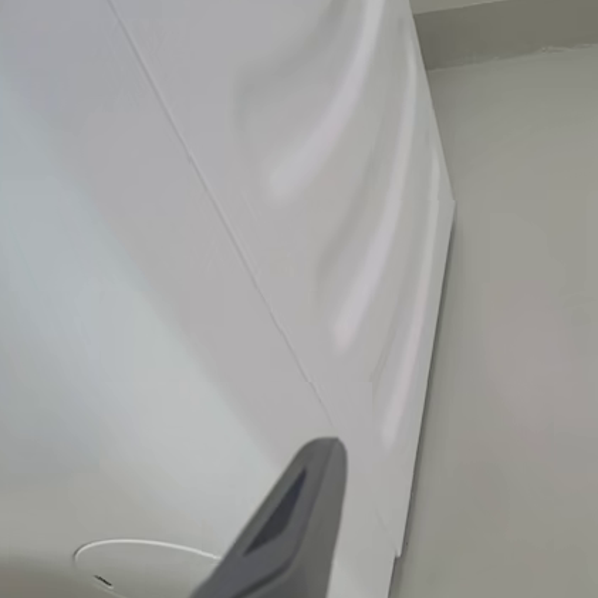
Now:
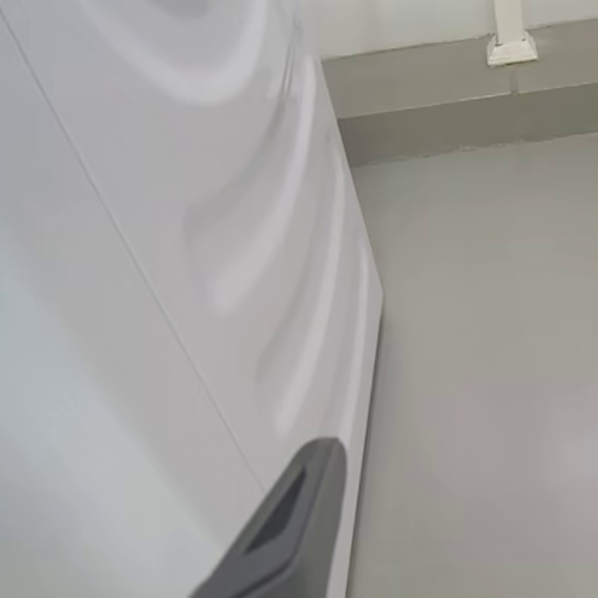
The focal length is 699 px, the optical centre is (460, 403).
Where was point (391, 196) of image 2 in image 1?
[467, 99]
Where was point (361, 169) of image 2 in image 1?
[436, 71]
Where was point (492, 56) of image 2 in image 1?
out of view
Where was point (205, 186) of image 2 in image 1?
[261, 56]
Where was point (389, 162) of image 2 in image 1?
[466, 64]
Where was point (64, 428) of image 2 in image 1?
[98, 325]
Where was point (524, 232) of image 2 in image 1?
out of view
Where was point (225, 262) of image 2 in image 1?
[282, 147]
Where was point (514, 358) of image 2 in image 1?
[594, 280]
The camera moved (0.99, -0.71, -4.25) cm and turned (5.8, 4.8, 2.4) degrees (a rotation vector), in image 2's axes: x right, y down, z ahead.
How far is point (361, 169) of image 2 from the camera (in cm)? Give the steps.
Match in image 1: (436, 71)
Lens distortion: small
With the camera's turn undone = (436, 71) rotated by (-5.8, -4.8, -2.4) degrees = (367, 154)
Shift in y = 154 − 169 = -15 px
Pixels from centre = 154 − 403 = -249 px
Depth = (focal length × move down − pixels from centre × move ahead) / shift = (699 × (-0.71) − (-249) × (-4.25)) / (-15) = (-496.29 − 1058.25) / (-15) = -1554.54 / (-15) = 103.6 cm
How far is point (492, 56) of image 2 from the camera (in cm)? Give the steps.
Match in image 1: out of view, so can't triangulate
Depth by eye ≈ 104.4 cm
